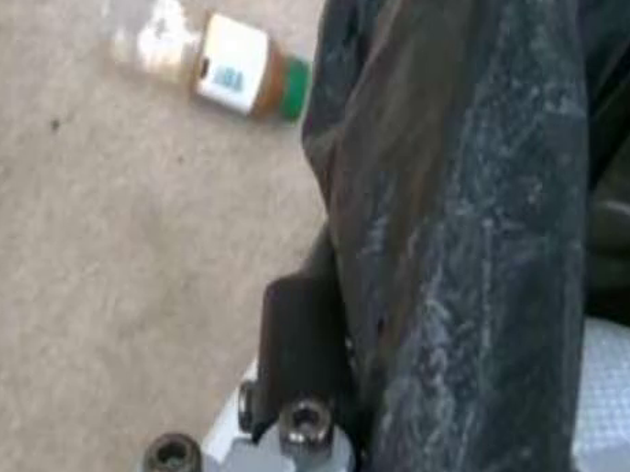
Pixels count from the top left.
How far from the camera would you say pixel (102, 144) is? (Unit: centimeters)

About 50.8 cm from the camera.

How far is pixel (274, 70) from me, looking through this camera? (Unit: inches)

Depth: 21.2 in.

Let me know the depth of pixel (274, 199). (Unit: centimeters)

Somewhere near 54.5 cm.

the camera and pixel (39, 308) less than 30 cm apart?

no

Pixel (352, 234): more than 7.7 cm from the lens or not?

yes

